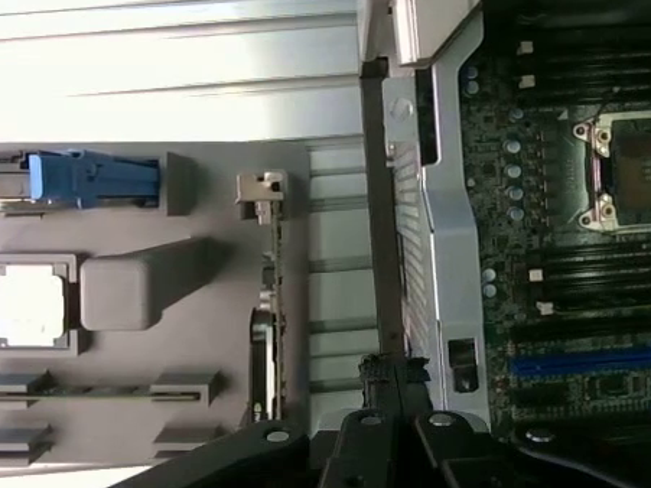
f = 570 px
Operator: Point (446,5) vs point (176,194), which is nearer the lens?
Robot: point (446,5)
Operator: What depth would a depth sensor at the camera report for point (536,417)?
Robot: 35.6 cm
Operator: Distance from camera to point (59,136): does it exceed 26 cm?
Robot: yes
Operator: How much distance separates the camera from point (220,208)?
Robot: 36.9 cm
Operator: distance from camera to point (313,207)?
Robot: 37.1 cm
